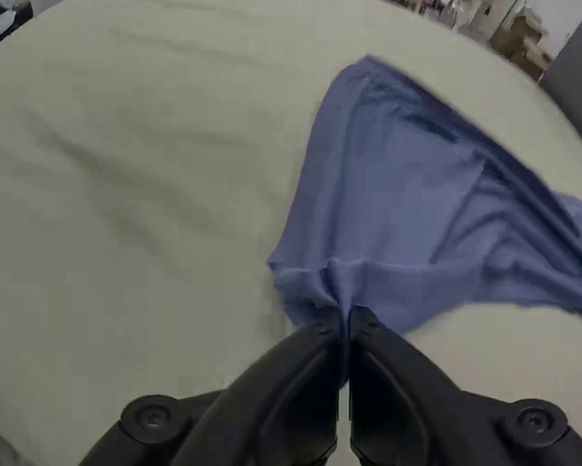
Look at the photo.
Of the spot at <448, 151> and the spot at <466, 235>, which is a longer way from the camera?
spot at <448, 151>
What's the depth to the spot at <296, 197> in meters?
0.238
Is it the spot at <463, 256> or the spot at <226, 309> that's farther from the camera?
spot at <463, 256>
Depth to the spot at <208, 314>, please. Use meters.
0.184
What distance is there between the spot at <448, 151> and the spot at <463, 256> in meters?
0.153
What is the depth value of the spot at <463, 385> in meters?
0.172
